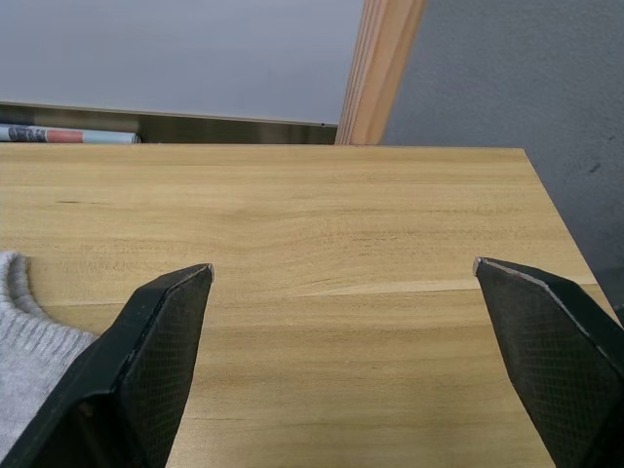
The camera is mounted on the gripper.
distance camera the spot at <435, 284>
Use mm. approximately 183 mm
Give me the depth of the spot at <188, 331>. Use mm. approximately 85 mm
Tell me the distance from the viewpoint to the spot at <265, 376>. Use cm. approximately 15.0 cm
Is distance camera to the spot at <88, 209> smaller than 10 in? yes
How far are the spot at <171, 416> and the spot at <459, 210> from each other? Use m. approximately 0.185 m
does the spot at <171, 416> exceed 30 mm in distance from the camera yes
